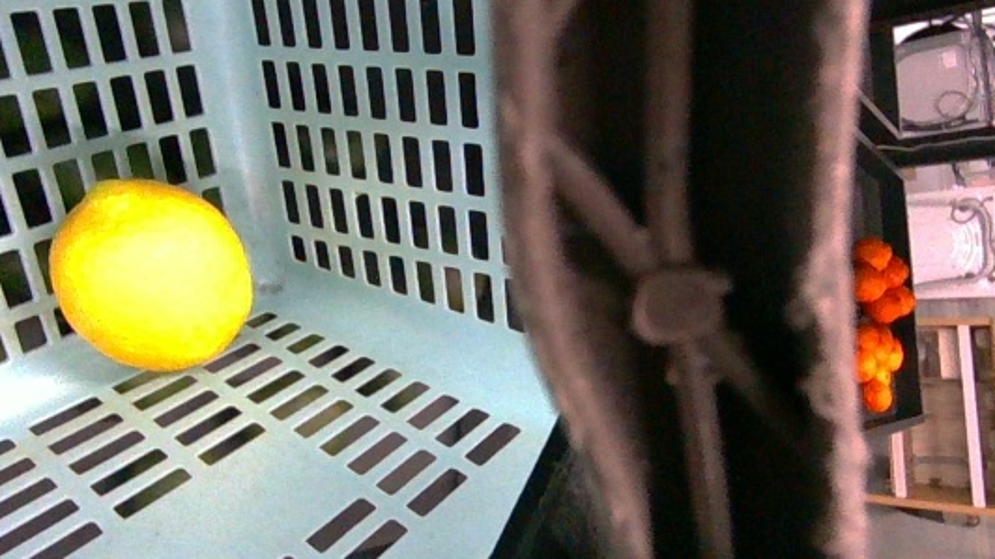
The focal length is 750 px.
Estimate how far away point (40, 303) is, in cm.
28.7
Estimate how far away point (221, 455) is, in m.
0.26
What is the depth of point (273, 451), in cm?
26.4
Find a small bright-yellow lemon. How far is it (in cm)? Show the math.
Position in the image: (150, 272)
Endpoints: (71, 210), (233, 339)
Size in the image = sqrt((233 - 71)^2 + (339 - 210)^2) = 207 px
True size: about 7.2 cm
Distance = focal length * true size / size in the image = 750 * 7.2 / 207 = 26.1 cm
